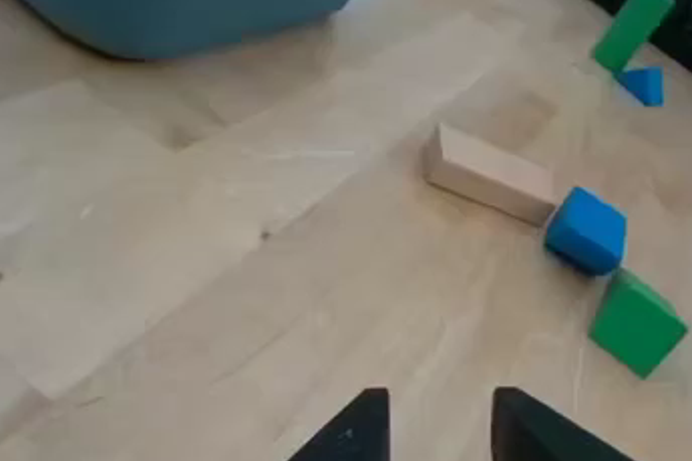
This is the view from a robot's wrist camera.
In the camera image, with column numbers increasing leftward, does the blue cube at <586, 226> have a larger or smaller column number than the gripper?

smaller

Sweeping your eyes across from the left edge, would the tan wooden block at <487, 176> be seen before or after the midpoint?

after

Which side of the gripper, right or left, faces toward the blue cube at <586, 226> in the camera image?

right

